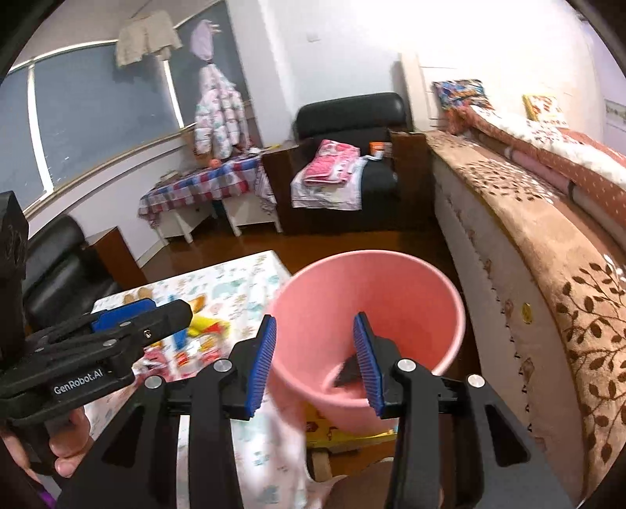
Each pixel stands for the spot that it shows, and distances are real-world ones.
### how far apart point (134, 347) and point (159, 94)
No need to be exact. Answer in a sentence.
That's roughly 2.80 m.

### Is point (159, 94) located more distant from the camera compared to point (307, 175)? Answer yes or no.
Yes

### Can you tell how far point (500, 338) is from the camera? No need to be exact. Tell me briefly.
Around 0.42 m.

